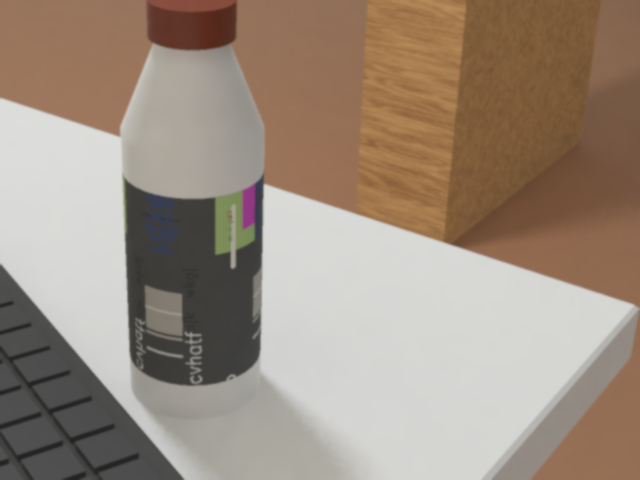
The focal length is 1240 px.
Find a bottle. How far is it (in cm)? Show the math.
Position in the image: (193, 216)
Opposite edges: (123, 209), (263, 209)
Span in the image = 263 - 123 = 140 px
Real span ~ 4.9 cm
Depth = focal length * real span / span in the image = 1240 * 4.9 / 140 = 43.4 cm
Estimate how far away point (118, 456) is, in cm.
41.2
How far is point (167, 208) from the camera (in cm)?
41.9
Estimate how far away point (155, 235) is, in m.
0.426
